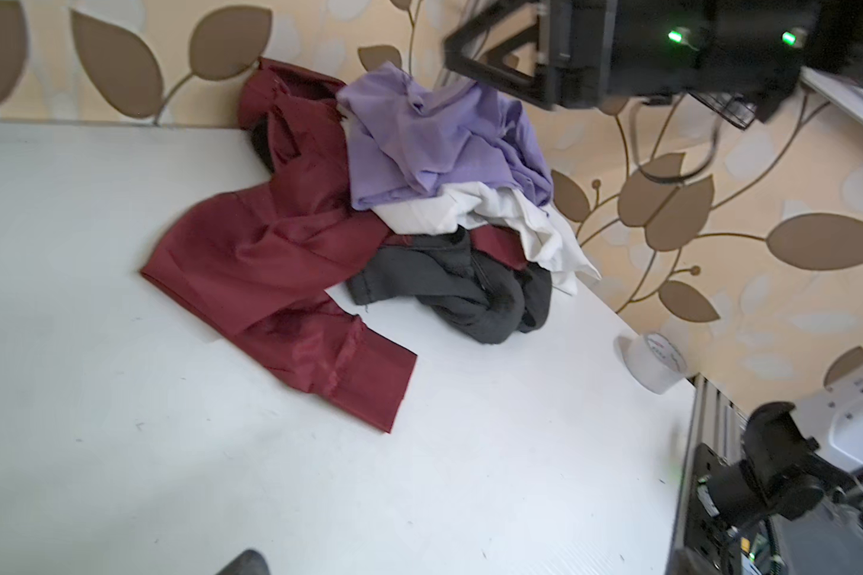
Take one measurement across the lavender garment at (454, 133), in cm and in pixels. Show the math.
True span ≈ 22.0 cm
Edges: (347, 136), (534, 132)
Apparent span = sqrt((534 - 347)^2 + (136 - 132)^2) = 187 px
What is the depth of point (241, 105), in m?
0.495
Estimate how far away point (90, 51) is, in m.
0.386
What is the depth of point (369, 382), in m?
0.361
